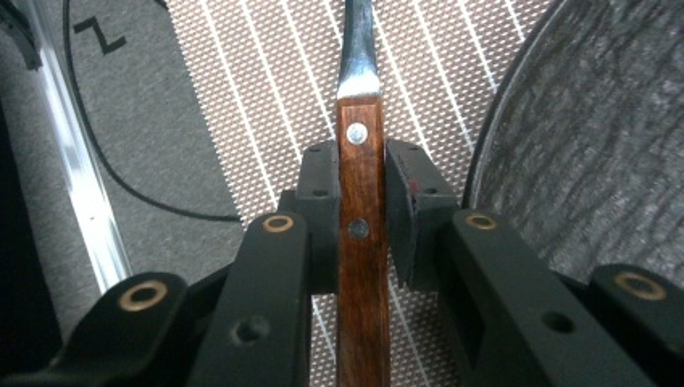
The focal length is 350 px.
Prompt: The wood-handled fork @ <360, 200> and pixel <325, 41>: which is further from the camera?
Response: pixel <325, 41>

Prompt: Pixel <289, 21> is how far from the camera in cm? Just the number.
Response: 15.1

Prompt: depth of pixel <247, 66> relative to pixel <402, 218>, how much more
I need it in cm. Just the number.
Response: 6.0

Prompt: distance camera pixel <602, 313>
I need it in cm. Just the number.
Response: 6.3

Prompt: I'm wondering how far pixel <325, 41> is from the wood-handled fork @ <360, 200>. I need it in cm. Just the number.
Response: 7.8

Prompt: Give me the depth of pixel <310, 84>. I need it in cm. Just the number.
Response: 15.0

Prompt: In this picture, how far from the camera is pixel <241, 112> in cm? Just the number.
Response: 15.4

